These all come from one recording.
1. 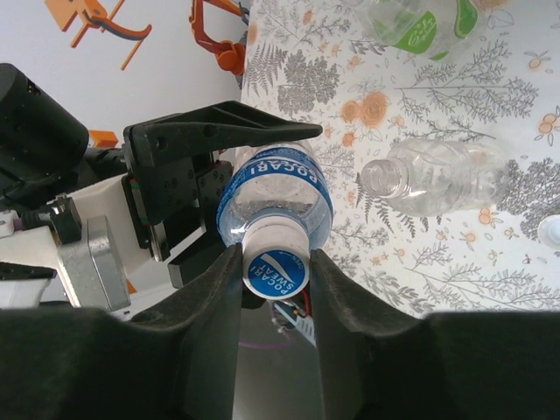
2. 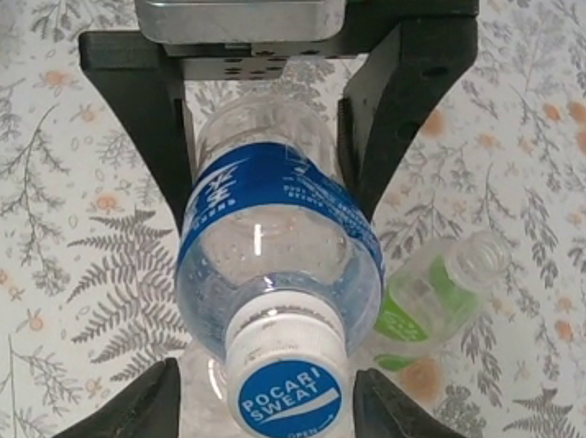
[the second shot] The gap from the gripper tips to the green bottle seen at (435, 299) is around twenty-seven centimetres.
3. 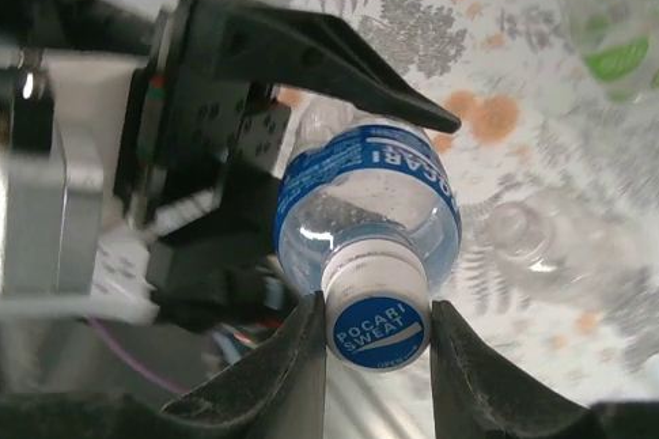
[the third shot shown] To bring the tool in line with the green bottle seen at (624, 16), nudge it right.
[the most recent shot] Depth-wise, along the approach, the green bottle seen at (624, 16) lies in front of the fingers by twenty-one centimetres.
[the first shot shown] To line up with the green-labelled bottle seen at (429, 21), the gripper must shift right.
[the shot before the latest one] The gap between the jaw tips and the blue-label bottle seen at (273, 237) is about four centimetres.
